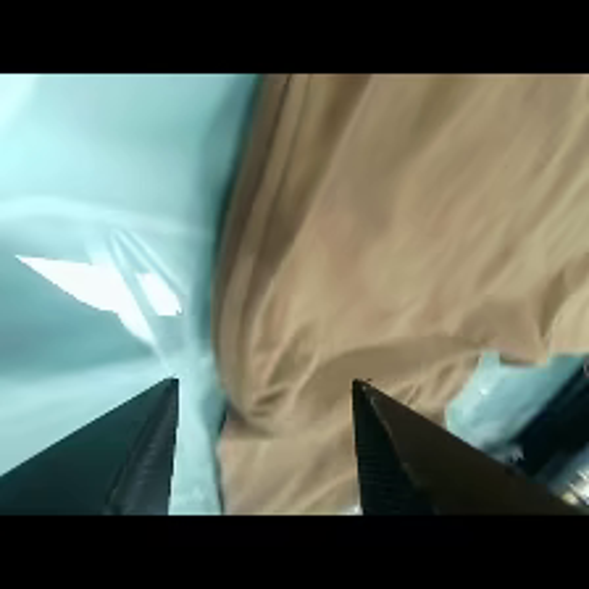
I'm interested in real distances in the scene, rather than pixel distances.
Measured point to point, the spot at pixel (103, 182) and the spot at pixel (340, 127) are 0.067 m apart.
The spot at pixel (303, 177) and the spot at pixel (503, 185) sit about 0.123 m from each other.
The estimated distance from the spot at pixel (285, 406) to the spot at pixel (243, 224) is 0.090 m.
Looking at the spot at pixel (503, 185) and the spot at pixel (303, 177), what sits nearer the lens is the spot at pixel (303, 177).
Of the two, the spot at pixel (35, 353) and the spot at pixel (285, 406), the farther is the spot at pixel (285, 406).
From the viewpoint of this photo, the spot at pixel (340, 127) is 0.172 m away.
